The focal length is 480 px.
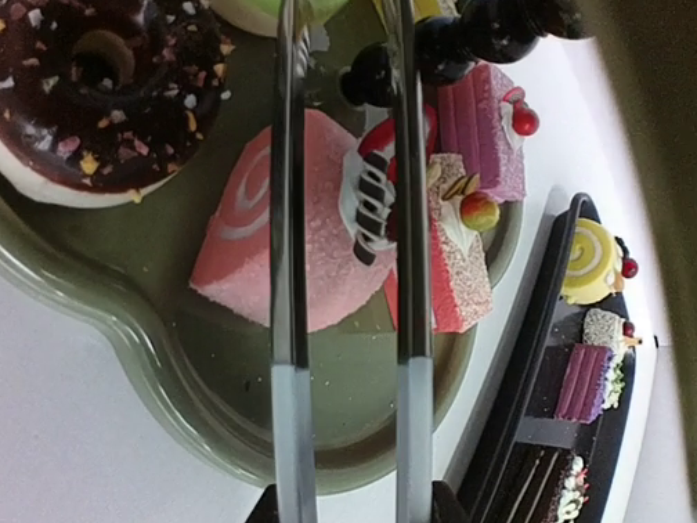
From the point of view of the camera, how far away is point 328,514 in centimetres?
16.4

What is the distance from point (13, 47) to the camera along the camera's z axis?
2.93 inches

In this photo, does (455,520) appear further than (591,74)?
No

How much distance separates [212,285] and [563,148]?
0.360m

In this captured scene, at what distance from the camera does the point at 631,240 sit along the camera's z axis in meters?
0.550

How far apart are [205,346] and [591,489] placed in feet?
1.310

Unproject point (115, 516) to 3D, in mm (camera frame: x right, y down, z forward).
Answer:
(-66, 71, 110)

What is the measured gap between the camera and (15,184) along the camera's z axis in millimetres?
88

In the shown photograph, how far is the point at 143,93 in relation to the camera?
0.095m

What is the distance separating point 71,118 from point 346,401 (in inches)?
5.03

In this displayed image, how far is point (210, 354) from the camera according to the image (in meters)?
0.128

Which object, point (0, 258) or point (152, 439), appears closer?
point (0, 258)

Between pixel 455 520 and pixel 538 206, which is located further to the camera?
pixel 538 206

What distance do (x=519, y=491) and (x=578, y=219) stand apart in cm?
19.6

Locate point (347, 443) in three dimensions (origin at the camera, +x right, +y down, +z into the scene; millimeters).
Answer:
(0, 65, 163)

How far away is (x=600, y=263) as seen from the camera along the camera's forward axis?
30.1cm

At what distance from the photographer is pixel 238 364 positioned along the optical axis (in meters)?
0.134

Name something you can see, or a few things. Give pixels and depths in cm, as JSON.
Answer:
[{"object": "pastries", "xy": [253, 242], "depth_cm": 11.8}]
